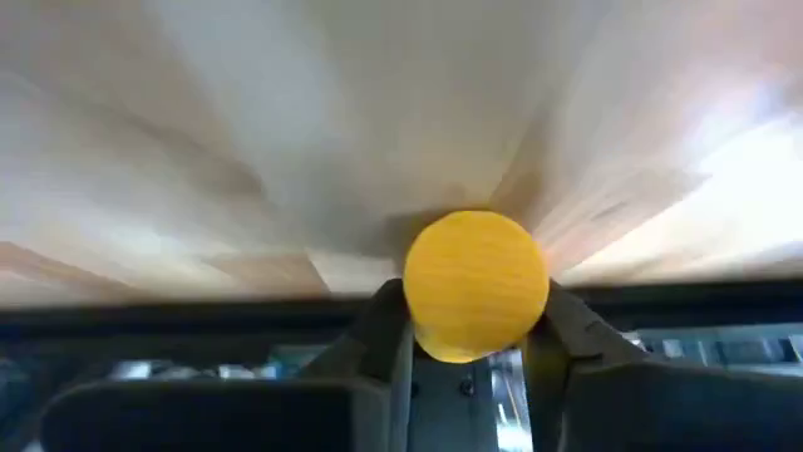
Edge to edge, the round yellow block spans 0.030 metres.
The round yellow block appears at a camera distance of 0.084 metres.
